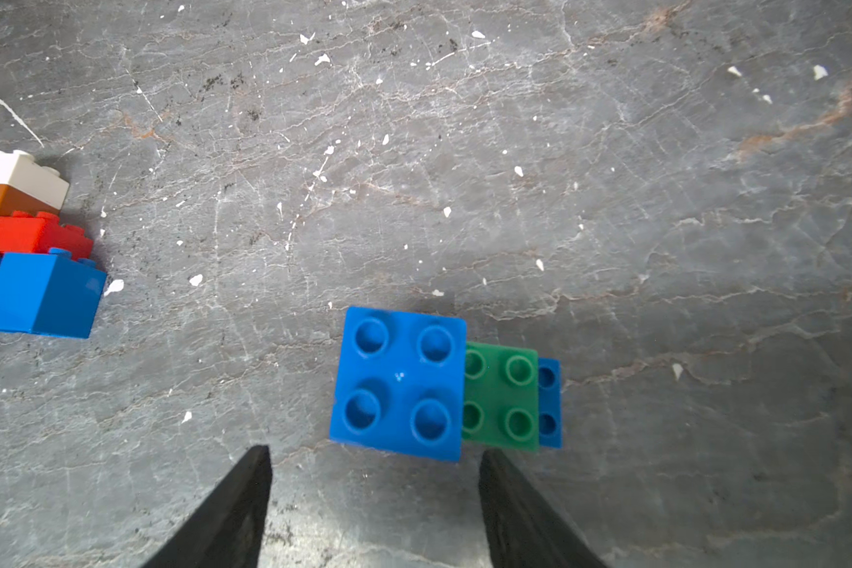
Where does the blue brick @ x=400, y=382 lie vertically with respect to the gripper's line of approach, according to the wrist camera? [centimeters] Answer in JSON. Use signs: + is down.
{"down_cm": -3.0}
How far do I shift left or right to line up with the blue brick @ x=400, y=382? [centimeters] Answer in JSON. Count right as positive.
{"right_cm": 0.4}
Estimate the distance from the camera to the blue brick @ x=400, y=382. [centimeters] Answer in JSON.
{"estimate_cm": 8.0}
